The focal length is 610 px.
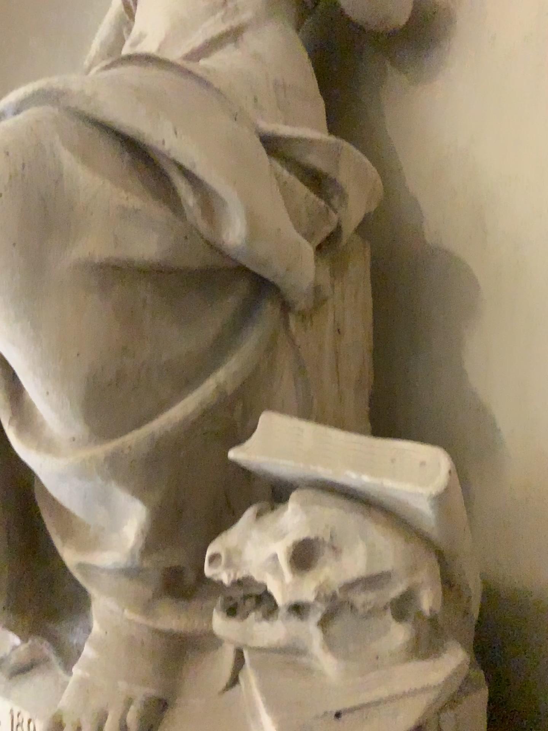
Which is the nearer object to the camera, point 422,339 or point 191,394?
point 191,394

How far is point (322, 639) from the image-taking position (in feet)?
3.27

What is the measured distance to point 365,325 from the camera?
166cm

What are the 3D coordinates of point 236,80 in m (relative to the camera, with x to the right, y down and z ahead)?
(-0.09, -0.66, 1.41)

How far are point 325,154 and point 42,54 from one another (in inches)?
92.5

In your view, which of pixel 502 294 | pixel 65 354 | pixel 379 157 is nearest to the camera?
pixel 65 354

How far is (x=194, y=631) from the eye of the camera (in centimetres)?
119

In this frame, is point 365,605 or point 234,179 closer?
point 365,605

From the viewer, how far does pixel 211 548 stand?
1119mm

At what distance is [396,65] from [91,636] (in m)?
1.86

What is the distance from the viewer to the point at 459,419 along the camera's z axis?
5.48 feet

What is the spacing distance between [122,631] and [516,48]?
1659 millimetres

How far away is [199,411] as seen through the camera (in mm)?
1171

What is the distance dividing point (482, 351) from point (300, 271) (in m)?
0.62

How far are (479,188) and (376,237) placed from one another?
42cm

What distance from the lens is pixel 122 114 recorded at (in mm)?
1067

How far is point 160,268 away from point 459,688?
39.0 inches

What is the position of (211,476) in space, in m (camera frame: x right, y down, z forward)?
(-0.14, 0.24, 1.29)

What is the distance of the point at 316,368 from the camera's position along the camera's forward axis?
150cm

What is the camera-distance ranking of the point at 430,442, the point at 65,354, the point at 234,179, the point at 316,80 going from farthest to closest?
the point at 316,80, the point at 430,442, the point at 234,179, the point at 65,354

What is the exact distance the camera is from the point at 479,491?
5.21ft

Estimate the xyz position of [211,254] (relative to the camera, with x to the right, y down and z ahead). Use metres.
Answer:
(-0.13, -0.22, 1.22)

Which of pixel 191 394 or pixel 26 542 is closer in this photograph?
pixel 191 394
